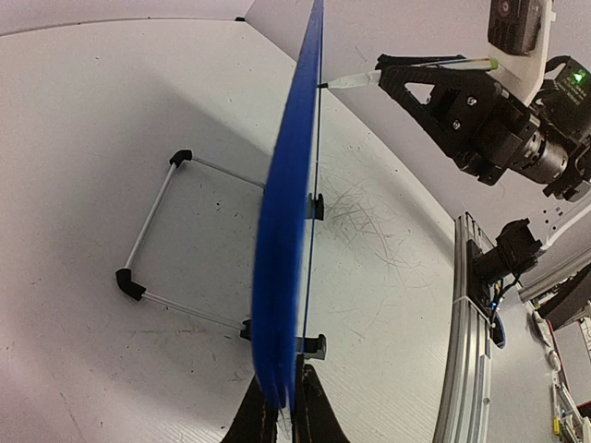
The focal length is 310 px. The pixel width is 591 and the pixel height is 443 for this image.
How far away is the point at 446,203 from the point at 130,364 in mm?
733

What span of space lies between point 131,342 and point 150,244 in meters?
0.081

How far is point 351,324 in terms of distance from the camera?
304 mm

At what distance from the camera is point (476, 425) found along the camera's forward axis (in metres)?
0.296

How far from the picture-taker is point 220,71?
1.481 ft

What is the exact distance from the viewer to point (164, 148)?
29.7 centimetres

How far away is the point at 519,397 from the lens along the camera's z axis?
0.413 metres

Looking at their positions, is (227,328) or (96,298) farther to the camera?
(227,328)

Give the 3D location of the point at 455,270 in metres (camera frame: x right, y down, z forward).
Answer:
(0.315, 0.104, 0.527)

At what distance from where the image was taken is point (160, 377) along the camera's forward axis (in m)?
0.177

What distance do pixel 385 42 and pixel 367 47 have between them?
4.4 cm

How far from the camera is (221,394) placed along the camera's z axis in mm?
194

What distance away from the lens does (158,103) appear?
0.329 metres

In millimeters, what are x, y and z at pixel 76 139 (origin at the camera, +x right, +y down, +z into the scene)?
(-194, -70, 238)

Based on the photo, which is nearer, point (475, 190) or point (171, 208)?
point (171, 208)

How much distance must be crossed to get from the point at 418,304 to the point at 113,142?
0.416 meters

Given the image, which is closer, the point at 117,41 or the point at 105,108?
the point at 105,108

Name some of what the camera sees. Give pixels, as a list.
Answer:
- wire stand [149, 221]
